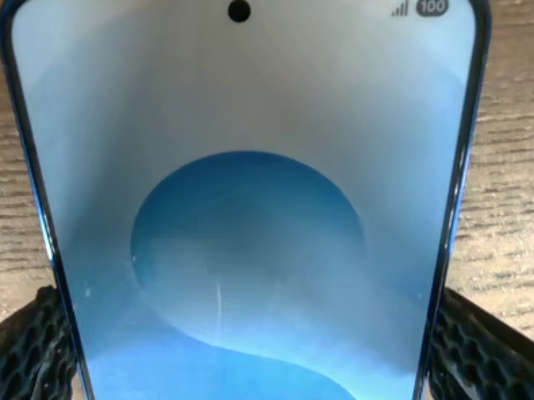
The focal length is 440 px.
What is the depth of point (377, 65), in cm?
6.6
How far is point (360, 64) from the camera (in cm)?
6.6
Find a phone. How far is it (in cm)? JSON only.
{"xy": [246, 103], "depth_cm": 6.9}
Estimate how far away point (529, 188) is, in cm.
9.0
